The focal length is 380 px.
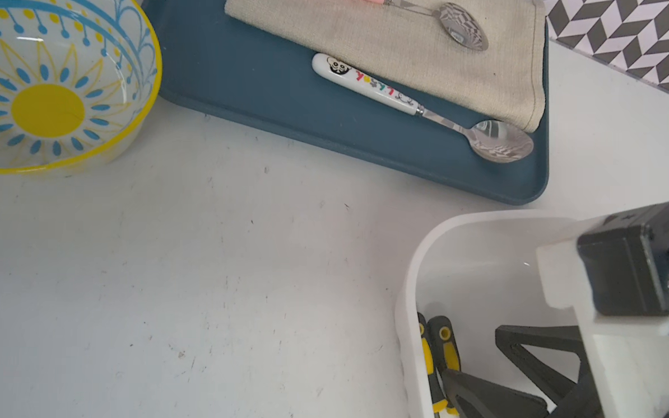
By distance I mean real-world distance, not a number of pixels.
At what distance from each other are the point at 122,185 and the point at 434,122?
235 millimetres

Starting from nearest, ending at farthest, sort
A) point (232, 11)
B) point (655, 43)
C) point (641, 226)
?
point (641, 226) → point (232, 11) → point (655, 43)

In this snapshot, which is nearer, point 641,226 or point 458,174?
point 641,226

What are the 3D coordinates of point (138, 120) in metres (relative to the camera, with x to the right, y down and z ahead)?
(-0.104, -0.044, 0.237)

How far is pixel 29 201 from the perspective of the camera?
258 mm

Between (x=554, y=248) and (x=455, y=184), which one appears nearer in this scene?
(x=554, y=248)

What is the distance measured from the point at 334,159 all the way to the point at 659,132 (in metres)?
0.407

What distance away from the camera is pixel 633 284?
111 millimetres

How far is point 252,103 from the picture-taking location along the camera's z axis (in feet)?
0.992

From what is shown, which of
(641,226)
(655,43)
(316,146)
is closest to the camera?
(641,226)

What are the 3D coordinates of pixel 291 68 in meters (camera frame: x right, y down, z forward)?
(-0.030, -0.102, 0.321)

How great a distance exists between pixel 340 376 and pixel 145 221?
155 millimetres

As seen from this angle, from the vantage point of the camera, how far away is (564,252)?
0.129m

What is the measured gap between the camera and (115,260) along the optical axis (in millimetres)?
252

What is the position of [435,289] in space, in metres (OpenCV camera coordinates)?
(0.077, 0.057, 0.268)

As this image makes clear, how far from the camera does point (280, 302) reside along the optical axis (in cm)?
25.6

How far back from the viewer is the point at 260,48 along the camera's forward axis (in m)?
0.323

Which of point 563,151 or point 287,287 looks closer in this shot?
point 287,287

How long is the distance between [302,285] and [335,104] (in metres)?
0.140

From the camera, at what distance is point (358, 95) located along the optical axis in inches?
12.72

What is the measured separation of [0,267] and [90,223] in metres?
0.046

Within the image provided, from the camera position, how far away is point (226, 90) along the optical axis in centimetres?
30.3

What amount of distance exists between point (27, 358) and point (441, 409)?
236 mm
